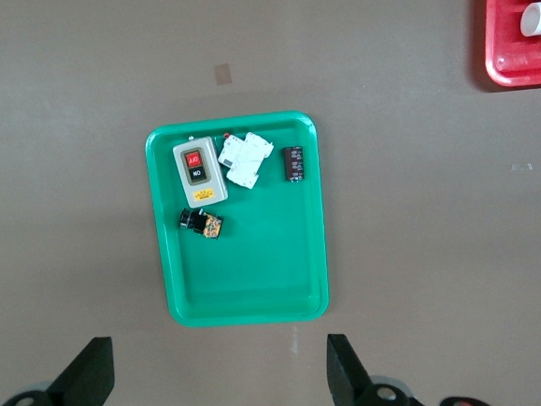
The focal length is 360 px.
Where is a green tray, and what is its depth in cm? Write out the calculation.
Location: (262, 273)
Edges: (228, 118), (249, 323)
Size in pixels = √((249 - 228)² + (323 - 118)²) = 206 px
True size ≈ 33.0 cm
Distance from the camera = focal length · true size / size in pixels = 360 · 33.0 / 206 = 57.7 cm
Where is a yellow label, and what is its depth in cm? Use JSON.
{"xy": [206, 194], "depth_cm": 54.3}
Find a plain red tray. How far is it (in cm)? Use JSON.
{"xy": [513, 55], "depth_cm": 51.7}
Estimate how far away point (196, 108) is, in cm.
56.9
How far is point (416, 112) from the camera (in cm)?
54.4
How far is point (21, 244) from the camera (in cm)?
63.6
